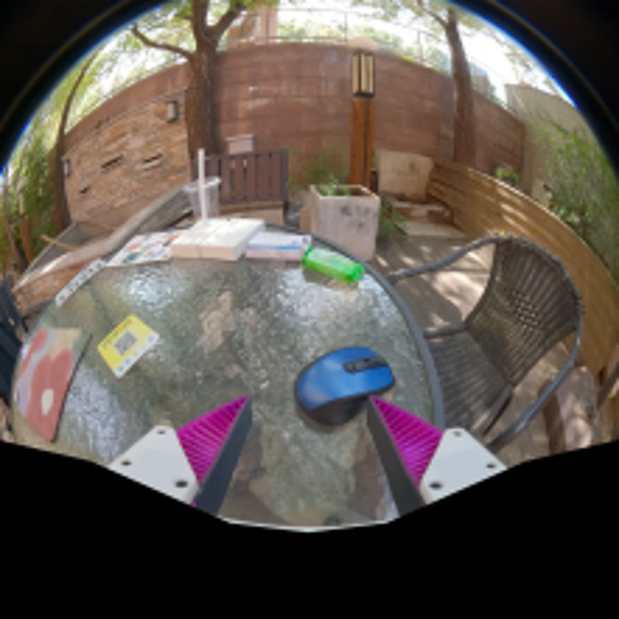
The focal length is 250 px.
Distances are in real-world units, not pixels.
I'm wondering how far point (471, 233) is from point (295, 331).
The distance from point (295, 331) to point (471, 233) is 2.93 m.
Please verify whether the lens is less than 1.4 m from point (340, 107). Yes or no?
No.
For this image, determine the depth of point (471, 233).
The estimated depth of point (471, 233) from the camera is 2.30 m.
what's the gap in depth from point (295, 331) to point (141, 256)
Measured from the camera, point (141, 256) sits behind point (295, 331) by 0.15 m.
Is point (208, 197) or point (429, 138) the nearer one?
Between point (208, 197) and point (429, 138), the lens is nearest to point (208, 197).
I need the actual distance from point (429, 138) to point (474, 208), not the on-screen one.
Straight-line distance, point (429, 138) to point (474, 208): 1.43 m.
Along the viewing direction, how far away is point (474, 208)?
The camera is separated from point (474, 208) by 2.13 m.
